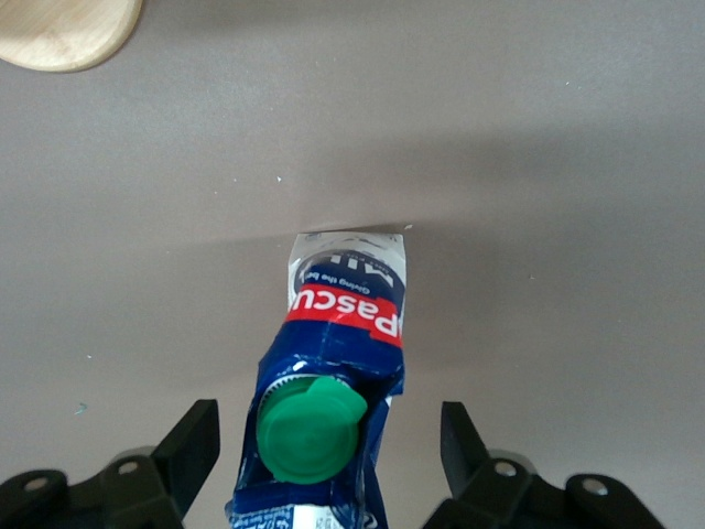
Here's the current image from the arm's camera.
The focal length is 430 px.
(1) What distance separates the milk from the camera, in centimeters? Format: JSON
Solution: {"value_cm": 13.3}
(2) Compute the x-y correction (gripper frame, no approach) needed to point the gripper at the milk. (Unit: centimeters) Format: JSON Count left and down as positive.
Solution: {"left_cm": -0.3, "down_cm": -3.2}
